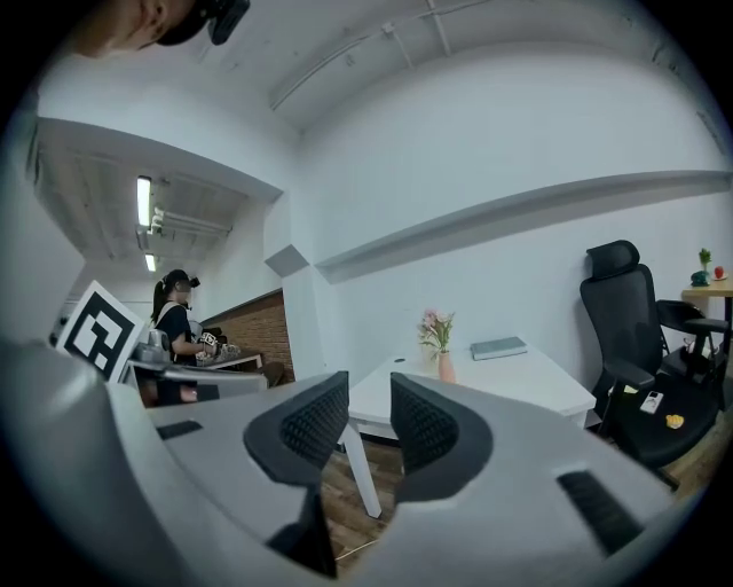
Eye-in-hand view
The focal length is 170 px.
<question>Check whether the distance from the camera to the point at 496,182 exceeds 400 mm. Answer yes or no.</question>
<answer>yes</answer>
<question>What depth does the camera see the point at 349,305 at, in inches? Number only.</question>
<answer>51.0</answer>
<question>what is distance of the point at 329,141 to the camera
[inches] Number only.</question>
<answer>51.4</answer>
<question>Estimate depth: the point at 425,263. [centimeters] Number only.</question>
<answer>101.8</answer>
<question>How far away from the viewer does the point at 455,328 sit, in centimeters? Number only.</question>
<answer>91.0</answer>
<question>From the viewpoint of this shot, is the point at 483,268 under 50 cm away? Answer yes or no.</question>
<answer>no</answer>
